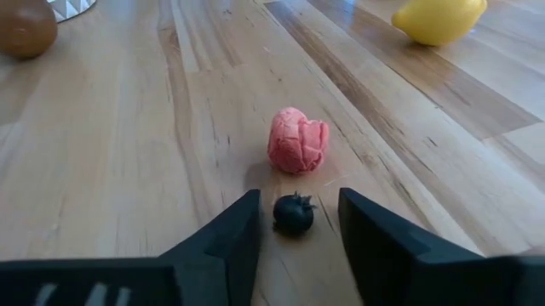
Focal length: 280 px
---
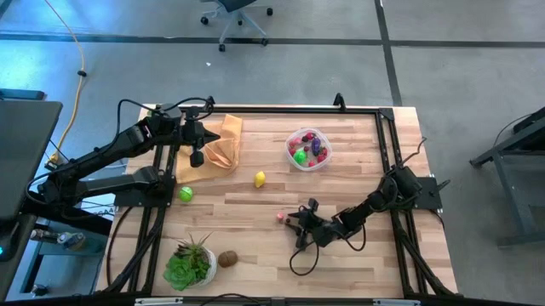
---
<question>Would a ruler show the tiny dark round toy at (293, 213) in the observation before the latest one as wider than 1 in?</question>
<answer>no</answer>
